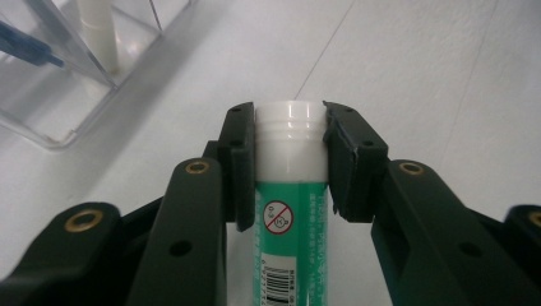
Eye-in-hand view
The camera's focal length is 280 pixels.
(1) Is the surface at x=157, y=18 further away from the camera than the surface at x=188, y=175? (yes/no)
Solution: yes
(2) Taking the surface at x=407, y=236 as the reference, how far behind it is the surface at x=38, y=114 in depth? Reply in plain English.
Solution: About 7.3 centimeters.
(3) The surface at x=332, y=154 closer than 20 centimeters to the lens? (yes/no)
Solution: yes
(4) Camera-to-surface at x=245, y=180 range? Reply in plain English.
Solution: 8.2 centimeters from the camera.
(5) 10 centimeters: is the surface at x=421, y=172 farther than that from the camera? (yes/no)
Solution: no
